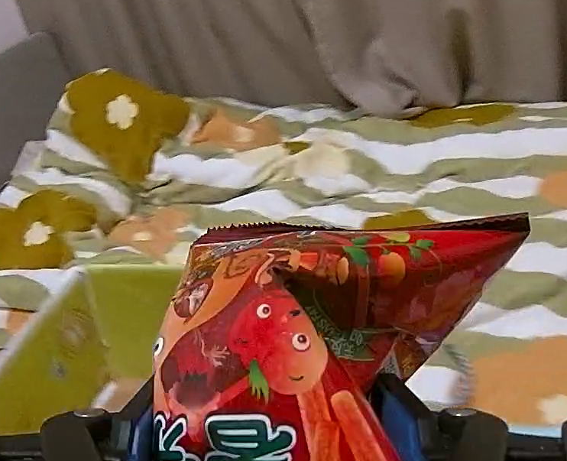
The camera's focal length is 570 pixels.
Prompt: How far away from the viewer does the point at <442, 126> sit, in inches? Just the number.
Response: 46

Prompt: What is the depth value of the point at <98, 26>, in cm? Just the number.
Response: 159

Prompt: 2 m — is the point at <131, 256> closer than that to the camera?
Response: Yes

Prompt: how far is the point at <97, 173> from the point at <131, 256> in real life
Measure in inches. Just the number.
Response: 15

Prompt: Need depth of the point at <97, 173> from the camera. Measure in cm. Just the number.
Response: 129

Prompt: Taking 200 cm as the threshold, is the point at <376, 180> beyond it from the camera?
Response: No

